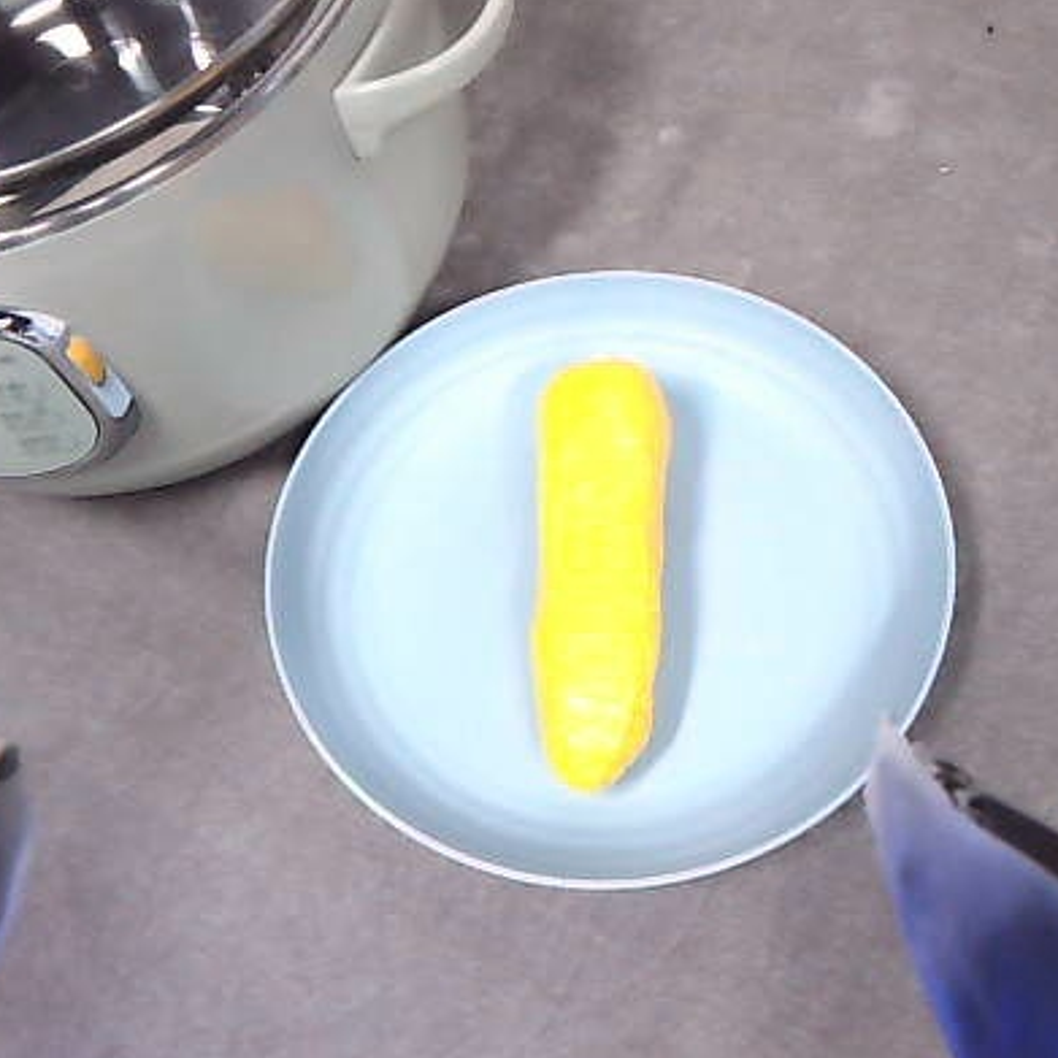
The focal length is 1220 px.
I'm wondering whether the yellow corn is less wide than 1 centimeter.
no
